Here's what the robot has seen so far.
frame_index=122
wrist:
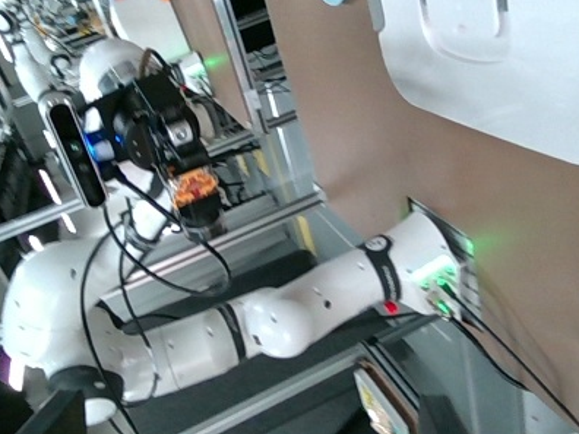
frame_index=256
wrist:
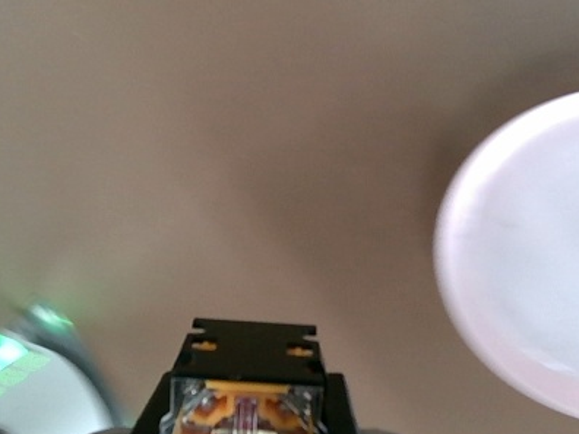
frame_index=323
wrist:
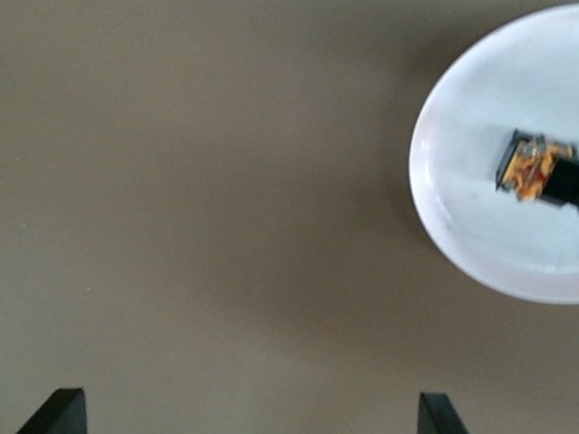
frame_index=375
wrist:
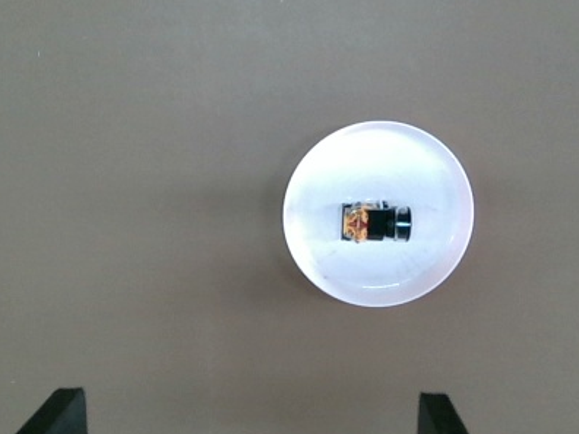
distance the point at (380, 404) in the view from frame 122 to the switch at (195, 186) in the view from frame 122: 1.70 meters
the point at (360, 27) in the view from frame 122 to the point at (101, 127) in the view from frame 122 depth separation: 0.45 meters
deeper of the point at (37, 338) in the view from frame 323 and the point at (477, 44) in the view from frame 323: the point at (37, 338) in the view from frame 323
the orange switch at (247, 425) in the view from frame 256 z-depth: 0.12 meters
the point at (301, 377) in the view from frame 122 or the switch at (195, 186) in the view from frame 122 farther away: the point at (301, 377) in the view from frame 122
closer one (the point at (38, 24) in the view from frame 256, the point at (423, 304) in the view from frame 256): the point at (423, 304) in the view from frame 256
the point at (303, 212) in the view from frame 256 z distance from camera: 0.38 meters
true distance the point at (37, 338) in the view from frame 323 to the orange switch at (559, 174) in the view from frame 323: 0.49 meters
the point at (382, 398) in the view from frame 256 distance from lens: 0.40 meters
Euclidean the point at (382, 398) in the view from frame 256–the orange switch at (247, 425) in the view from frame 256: 0.30 meters
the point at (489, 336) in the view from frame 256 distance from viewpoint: 0.33 meters
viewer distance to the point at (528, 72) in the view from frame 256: 0.29 meters
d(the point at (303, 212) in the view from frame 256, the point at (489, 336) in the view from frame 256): 0.14 meters
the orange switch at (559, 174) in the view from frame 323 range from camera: 0.32 meters
